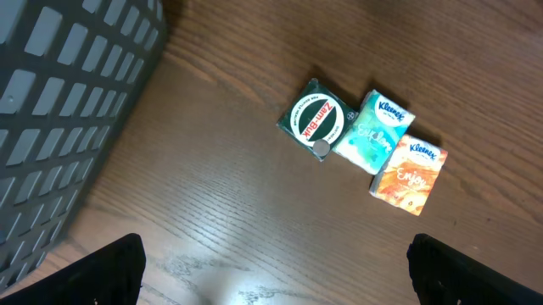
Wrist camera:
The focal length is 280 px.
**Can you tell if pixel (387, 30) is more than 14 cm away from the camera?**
yep

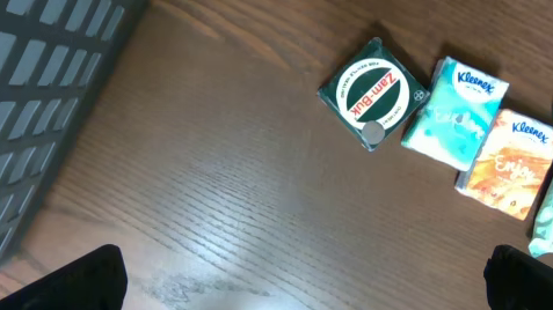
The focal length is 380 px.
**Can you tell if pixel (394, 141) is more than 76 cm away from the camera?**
nope

